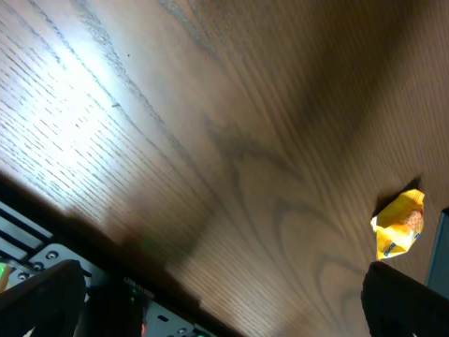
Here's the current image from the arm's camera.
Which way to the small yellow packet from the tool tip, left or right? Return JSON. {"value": "right"}
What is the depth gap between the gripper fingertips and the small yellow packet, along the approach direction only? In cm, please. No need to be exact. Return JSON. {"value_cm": 18}
